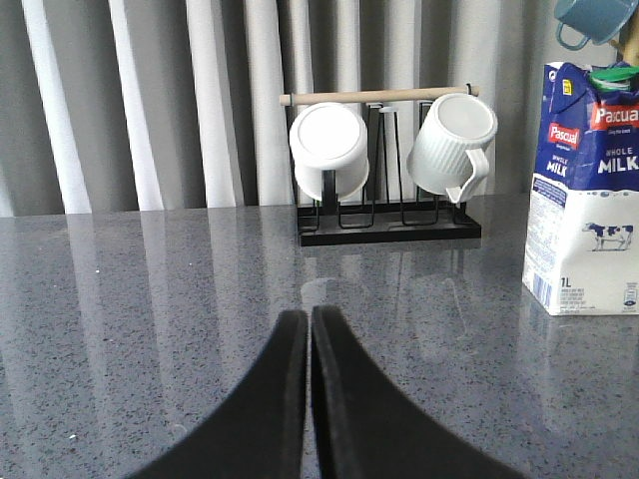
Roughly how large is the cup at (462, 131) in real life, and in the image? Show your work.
Real span ≈ 11.7 cm
Edge pixels: (434, 193), (478, 98)
Span in the image = √((478 − 434)² + (193 − 98)²) = 105 px
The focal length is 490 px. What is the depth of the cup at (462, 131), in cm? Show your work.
Depth = focal length × real span / span in the image = 490 × 11.7 / 105 = 54.6 cm
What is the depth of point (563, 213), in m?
0.396
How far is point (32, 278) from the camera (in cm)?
53.0
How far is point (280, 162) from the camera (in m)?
0.754
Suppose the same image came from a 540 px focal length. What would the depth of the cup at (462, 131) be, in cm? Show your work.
Depth = focal length × real span / span in the image = 540 × 11.7 / 105 = 60.2 cm
